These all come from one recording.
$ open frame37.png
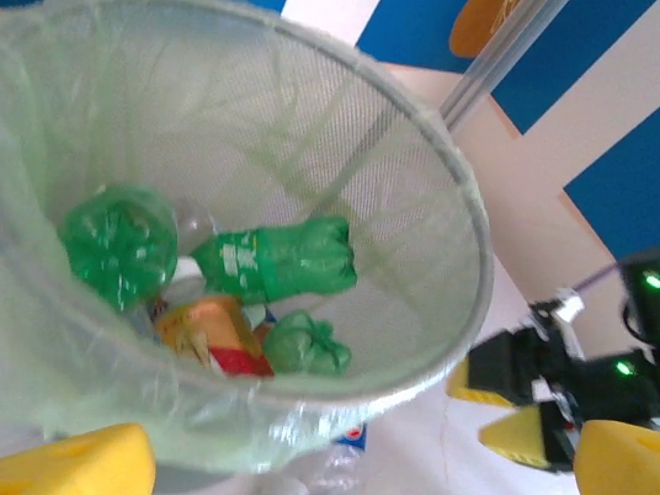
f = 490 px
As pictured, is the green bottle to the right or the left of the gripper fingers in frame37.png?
left
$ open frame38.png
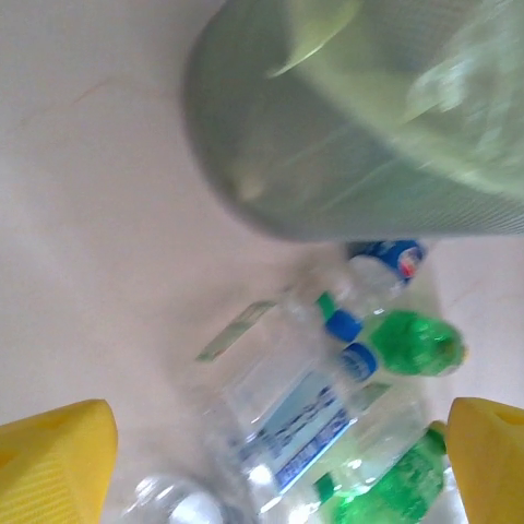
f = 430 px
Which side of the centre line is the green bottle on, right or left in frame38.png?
right
